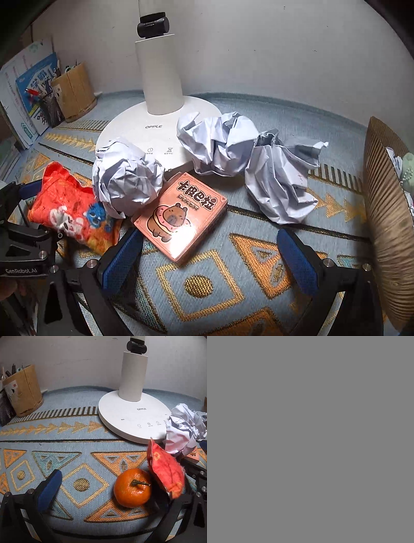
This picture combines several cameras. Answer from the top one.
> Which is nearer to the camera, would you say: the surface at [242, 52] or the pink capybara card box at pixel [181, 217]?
The pink capybara card box at pixel [181, 217]
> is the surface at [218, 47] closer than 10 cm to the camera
Nope
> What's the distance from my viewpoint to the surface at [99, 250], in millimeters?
91 mm
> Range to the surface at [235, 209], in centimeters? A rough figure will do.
12 cm
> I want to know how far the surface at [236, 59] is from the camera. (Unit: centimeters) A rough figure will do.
17 cm
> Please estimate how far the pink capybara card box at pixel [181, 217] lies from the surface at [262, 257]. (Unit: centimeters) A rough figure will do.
6 cm
